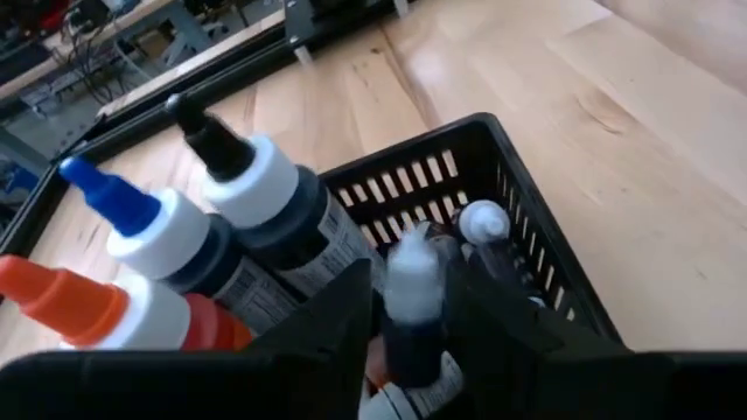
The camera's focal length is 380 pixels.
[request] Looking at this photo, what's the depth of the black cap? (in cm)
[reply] 10.5
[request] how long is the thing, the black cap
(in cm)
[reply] 2.6
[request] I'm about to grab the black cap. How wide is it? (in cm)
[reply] 1.1
